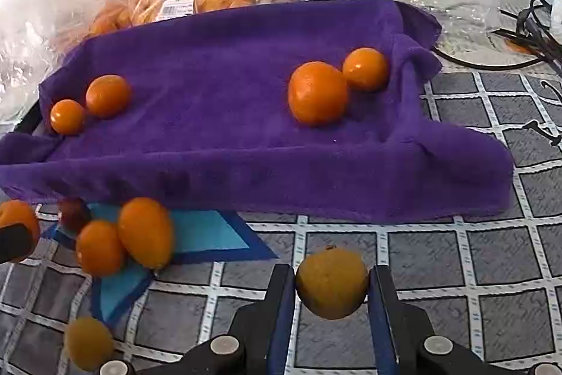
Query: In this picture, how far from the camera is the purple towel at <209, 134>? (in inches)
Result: 9.7 in.
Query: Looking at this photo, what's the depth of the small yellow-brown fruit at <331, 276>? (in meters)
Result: 0.109 m.
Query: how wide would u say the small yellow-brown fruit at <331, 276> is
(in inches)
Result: 0.9 in.
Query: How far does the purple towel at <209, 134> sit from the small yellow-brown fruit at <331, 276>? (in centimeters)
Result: 17.3 cm.
